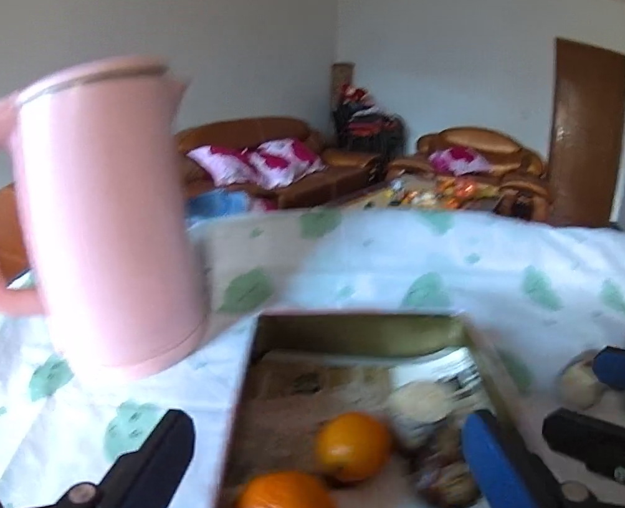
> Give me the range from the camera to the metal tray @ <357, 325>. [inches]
10.3
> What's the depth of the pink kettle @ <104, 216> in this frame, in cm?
22.7
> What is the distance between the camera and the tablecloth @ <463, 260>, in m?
0.395
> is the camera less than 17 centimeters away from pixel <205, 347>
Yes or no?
no
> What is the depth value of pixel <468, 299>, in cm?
35.7
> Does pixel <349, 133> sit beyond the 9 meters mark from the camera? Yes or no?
no
